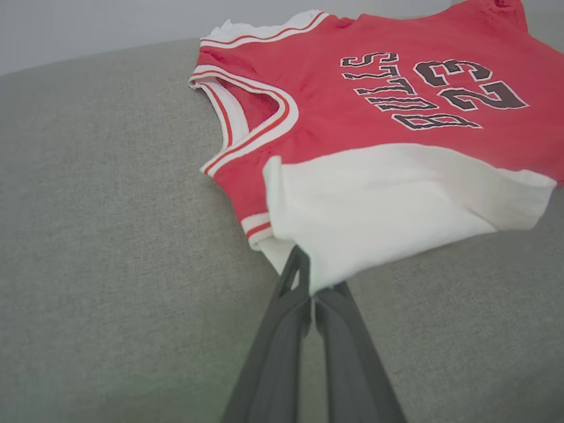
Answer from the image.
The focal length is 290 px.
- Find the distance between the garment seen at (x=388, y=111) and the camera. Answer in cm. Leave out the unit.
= 23.4
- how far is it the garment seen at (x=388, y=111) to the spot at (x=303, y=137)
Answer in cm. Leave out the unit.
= 8.0
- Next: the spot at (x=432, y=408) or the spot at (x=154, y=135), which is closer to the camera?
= spot at (x=432, y=408)
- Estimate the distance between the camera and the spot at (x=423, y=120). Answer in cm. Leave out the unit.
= 22.6
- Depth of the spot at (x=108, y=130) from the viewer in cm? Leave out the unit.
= 26.4
